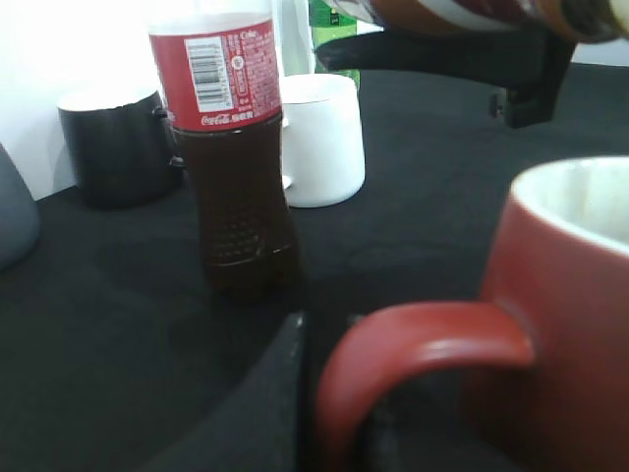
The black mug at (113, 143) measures 3.0 inches across.
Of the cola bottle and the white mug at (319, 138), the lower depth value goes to the cola bottle.
